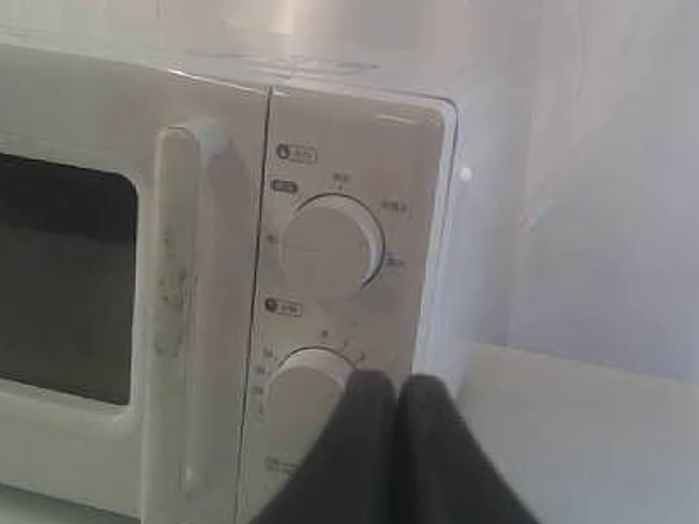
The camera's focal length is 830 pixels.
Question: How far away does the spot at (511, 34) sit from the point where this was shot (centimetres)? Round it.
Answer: Looks like 64 centimetres.

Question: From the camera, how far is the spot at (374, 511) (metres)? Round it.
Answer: It's about 0.08 metres away.

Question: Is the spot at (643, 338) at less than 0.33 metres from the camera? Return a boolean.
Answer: False

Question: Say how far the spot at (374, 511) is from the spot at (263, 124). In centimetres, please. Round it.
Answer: Straight line: 27 centimetres.

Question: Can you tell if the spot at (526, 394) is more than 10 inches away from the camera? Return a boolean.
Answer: True

